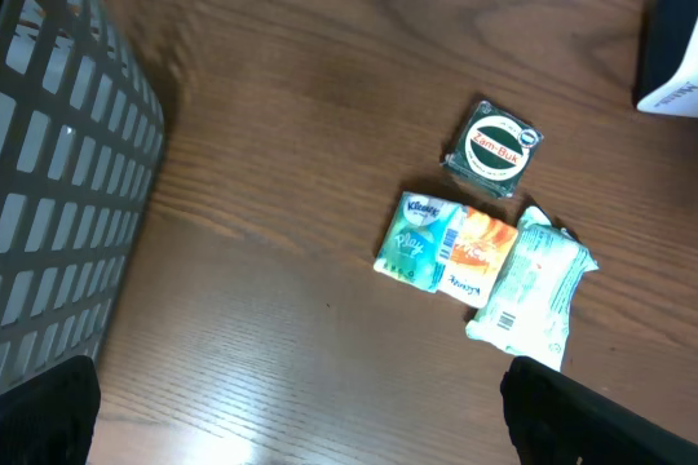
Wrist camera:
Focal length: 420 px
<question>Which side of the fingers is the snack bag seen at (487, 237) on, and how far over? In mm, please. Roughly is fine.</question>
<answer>For the snack bag seen at (487, 237): 161 millimeters right.</answer>
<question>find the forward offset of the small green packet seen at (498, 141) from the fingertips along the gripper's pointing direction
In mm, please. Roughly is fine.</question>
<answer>Looks like 285 millimeters.</answer>
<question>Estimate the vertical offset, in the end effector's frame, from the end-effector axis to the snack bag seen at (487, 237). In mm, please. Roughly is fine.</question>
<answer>The gripper's vertical error to the snack bag seen at (487, 237), expressed in its own frame, is 85 millimeters down.</answer>
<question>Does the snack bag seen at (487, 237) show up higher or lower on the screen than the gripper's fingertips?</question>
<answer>In the picture, the snack bag seen at (487, 237) appears higher than the gripper's fingertips.</answer>
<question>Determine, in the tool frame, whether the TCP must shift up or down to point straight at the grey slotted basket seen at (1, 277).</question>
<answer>For pointing at the grey slotted basket seen at (1, 277), the required vertical shift in the tool frame is down.</answer>
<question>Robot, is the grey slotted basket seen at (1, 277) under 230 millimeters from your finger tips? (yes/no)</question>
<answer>yes</answer>
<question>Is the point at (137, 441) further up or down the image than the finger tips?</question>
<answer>The point at (137, 441) is further down in the image.</answer>
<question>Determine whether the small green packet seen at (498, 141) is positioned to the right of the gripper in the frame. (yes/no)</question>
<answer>yes</answer>
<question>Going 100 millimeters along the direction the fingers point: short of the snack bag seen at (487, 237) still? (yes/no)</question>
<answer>yes</answer>
